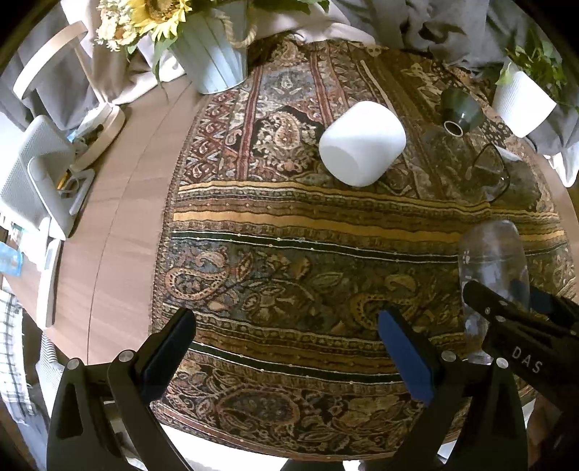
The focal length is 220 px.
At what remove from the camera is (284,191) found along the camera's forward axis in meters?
0.211

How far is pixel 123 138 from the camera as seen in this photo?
292mm

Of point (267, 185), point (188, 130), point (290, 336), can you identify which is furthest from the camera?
point (188, 130)

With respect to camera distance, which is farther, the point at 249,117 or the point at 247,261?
the point at 249,117

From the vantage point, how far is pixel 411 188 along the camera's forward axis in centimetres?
20.2

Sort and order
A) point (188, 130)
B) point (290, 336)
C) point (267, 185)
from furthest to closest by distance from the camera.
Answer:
point (188, 130) > point (267, 185) > point (290, 336)

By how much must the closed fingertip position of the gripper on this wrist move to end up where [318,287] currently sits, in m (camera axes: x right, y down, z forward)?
(0.025, 0.001, 0.045)

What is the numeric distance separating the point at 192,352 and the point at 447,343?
0.732 feet

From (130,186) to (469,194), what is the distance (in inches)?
17.02

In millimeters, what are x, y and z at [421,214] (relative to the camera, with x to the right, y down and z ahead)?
(131, -27, 191)

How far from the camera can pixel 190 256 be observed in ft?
0.636

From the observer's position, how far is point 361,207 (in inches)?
7.83

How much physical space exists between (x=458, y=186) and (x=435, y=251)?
99 mm

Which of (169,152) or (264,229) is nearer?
(264,229)

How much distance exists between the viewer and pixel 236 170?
0.747 ft

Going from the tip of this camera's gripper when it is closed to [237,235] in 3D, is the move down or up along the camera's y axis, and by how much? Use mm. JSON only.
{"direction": "up", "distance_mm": 41}

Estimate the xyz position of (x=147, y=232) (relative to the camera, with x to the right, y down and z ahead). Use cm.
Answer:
(-15.6, -1.1, 20.9)

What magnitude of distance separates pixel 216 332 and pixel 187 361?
4.0cm

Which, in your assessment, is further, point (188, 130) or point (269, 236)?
point (188, 130)

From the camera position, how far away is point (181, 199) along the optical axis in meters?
0.220

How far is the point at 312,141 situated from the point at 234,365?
0.238 metres

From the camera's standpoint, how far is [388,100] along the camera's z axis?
263 mm

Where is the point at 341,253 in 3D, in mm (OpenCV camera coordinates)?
(44, 9, 184)

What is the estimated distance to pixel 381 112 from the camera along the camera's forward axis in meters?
0.159

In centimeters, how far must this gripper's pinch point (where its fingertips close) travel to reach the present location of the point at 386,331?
6.0

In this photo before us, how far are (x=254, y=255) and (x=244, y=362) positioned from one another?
90mm

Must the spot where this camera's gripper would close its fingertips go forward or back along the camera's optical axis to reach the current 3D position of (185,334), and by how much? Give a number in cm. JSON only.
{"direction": "back", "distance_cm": 4.0}
